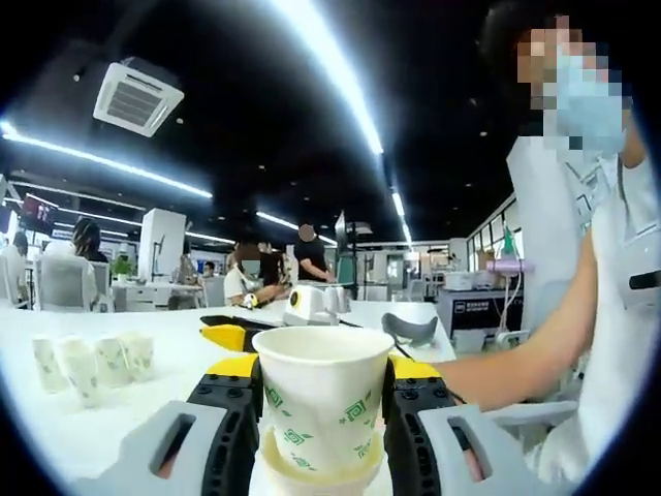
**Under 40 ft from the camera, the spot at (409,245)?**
yes

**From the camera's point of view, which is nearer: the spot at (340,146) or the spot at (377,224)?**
the spot at (340,146)

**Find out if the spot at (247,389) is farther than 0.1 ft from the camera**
yes

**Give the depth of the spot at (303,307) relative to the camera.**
1.0 ft

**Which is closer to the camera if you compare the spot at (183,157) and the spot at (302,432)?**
the spot at (302,432)

